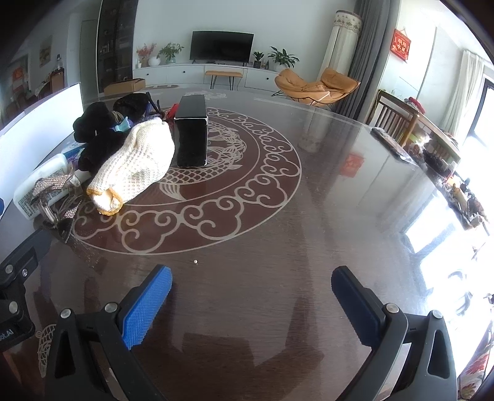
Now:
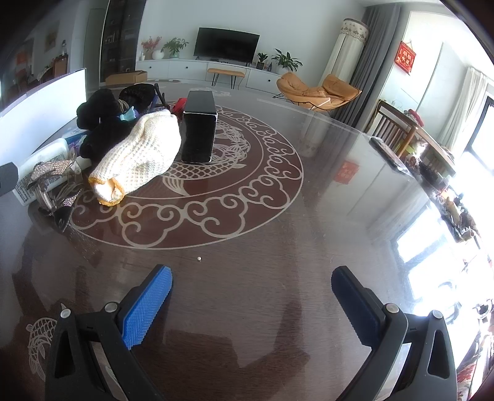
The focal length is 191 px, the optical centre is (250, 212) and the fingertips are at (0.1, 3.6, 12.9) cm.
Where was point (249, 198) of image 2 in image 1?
[245, 199]
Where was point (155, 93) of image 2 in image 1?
[148, 101]
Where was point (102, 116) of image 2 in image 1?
[97, 129]
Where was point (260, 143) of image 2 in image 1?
[257, 142]
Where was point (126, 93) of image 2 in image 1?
[119, 104]
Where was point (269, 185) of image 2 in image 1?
[266, 184]
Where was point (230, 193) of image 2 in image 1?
[226, 194]
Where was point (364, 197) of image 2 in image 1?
[370, 189]
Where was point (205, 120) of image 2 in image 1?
[196, 125]
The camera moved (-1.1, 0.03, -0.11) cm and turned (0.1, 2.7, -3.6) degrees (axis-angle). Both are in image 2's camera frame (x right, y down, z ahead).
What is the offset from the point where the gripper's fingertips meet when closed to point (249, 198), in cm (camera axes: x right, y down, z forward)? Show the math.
In image 1: (245, 199)
Lens distortion: small
Without the rotation = (245, 199) rotated by (-0.1, -2.7, 3.6) degrees = (237, 199)
Parallax in x = 237 - 249 = -12 px
Pixels from centre = 237 - 250 = -13 px
Depth = (focal length * move right - pixels from centre * move ahead) / parallax = (191 * (-1.1) - (-13) * (-0.11)) / (-12) = (-210.1 - 1.43) / (-12) = -211.53 / (-12) = 17.6 cm
Right of the camera = (x - centre x) * depth / focal length = (249 - 250) * 17.6 / 191 = -0.1 cm
Down from the camera = (y - centre y) * depth / focal length = (198 - 212) * 17.6 / 191 = -1.3 cm
Offset = (right, down, depth) - fingertips = (-0.1, -1.3, 17.6) - (0.1, 3.6, 12.9) = (-0.2, -4.9, 4.7) cm
Between the fingers? no
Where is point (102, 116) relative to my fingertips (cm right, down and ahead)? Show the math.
In image 1: (97, 129)
Lens distortion: too large to triangulate
Depth: about 14.6 cm
Right of the camera: about -16.9 cm
Down from the camera: about -10.9 cm
Offset = (right, down, depth) - fingertips = (-16.9, -10.9, 14.6) - (0.1, 3.6, 12.9) = (-17.0, -14.5, 1.7) cm
Between the fingers? no
